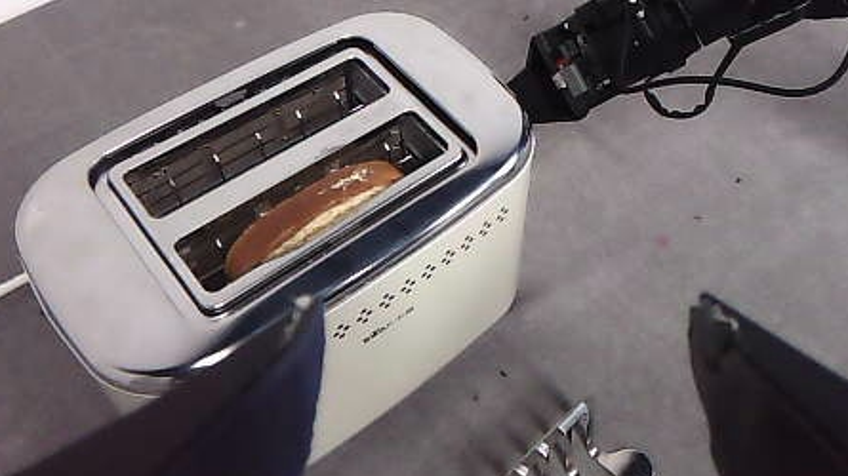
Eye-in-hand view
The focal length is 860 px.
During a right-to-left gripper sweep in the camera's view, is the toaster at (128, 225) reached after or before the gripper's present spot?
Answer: After.
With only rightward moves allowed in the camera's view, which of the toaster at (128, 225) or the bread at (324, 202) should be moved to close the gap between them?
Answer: The toaster.
